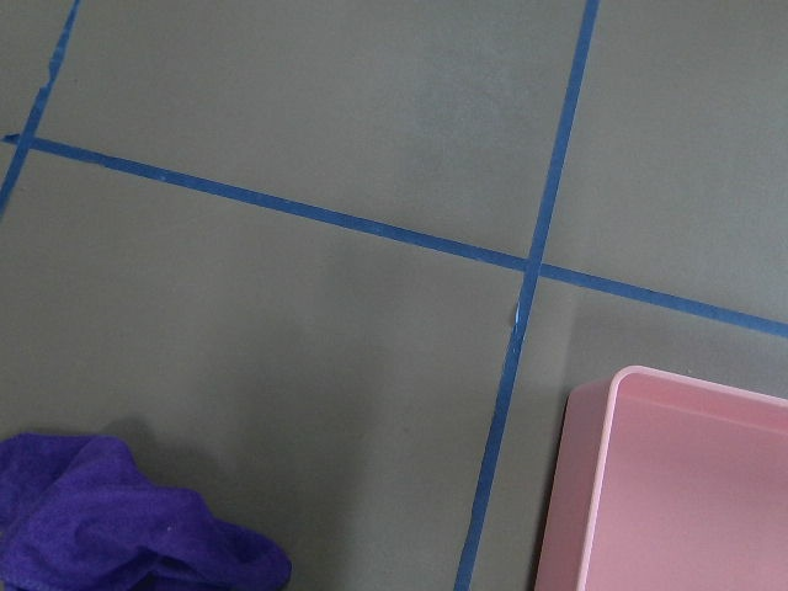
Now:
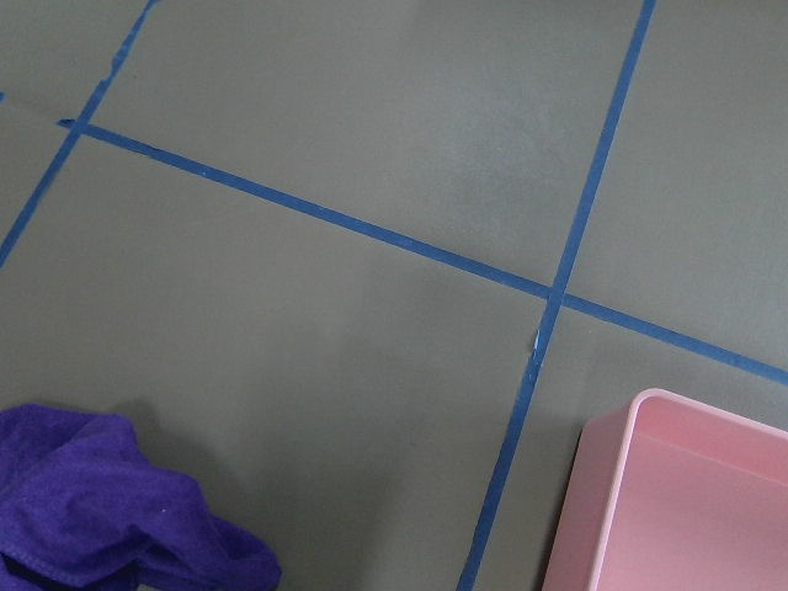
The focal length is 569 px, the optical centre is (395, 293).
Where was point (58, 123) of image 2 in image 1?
[4, 140]
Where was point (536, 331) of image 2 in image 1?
[515, 305]
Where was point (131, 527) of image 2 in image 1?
[140, 547]
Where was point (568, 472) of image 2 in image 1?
[557, 440]
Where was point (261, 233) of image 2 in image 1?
[229, 234]
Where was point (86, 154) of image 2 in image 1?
[38, 170]
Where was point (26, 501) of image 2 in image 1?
[33, 536]
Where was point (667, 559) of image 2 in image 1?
[658, 512]
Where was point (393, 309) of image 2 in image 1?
[371, 299]
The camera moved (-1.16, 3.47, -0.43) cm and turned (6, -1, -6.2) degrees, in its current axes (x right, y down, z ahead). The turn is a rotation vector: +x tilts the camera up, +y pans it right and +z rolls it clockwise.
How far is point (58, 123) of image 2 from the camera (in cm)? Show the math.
Same point in image 1: (4, 140)
Lens distortion: small
With the camera's turn undone = (4, 140) rotated by (-6, 1, 6.2) degrees = (43, 165)
Parallax in y = 165 − 123 = 42 px
Pixels from centre = 165 − 293 = -128 px
Depth = (focal length × move down − pixels from centre × move ahead) / parallax = (569 × 3.47 − (-128) × (-0.43)) / 42 = (1974.43 − 55.04) / 42 = 1919.39 / 42 = 45.7 cm
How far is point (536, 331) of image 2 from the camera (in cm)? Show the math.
Same point in image 1: (515, 305)
Lens distortion: small
With the camera's turn undone = (515, 305) rotated by (-6, 1, 6.2) degrees = (521, 379)
Parallax in y = 379 − 331 = 48 px
Pixels from centre = 379 − 293 = 86 px
Depth = (focal length × move down − pixels from centre × move ahead) / parallax = (569 × 3.47 − 86 × (-0.43)) / 48 = (1974.43 − (-36.98)) / 48 = 2011.41 / 48 = 41.9 cm
